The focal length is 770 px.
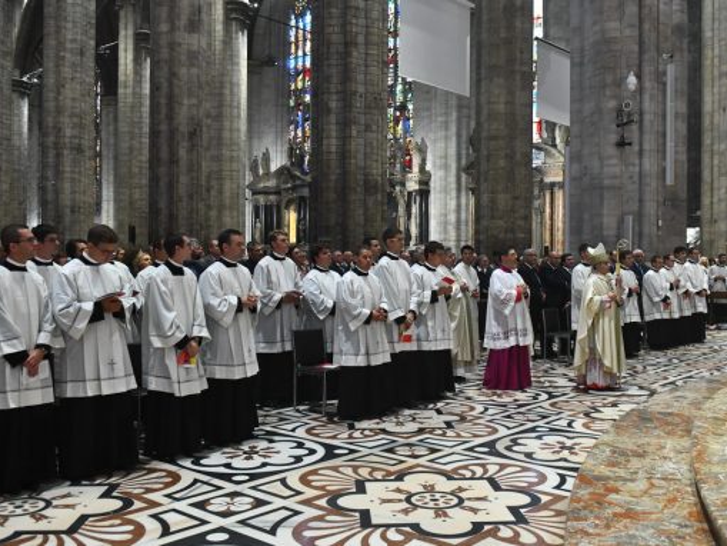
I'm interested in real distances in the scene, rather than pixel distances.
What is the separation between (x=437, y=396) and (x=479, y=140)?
357 inches

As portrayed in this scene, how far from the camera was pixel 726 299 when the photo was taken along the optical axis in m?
17.9

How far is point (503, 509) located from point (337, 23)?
45.0 feet

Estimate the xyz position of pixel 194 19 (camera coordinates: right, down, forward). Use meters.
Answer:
(-3.88, -5.85, 17.91)

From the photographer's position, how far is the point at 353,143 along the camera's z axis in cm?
1674

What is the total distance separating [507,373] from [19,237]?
5.92 metres

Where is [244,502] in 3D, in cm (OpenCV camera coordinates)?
(-77, 150, 506)

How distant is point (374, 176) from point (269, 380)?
30.4 feet

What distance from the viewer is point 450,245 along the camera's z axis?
31091 mm

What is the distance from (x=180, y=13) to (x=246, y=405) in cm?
1347

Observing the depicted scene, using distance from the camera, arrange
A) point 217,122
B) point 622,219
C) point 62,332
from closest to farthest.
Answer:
1. point 62,332
2. point 622,219
3. point 217,122

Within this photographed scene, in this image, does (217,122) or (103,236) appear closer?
(103,236)

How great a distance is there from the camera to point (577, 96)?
1748 centimetres

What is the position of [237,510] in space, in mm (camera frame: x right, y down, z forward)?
(-791, 1499, 4881)

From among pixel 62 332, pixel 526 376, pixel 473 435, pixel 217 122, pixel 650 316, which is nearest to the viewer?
pixel 62 332

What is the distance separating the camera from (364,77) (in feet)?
55.0

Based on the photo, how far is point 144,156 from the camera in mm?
28246

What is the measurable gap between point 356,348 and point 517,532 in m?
3.51

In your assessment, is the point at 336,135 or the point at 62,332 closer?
the point at 62,332

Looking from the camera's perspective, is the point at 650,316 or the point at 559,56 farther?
the point at 559,56

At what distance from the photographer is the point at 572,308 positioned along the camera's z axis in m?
12.2

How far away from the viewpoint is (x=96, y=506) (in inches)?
199

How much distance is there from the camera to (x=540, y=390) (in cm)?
931
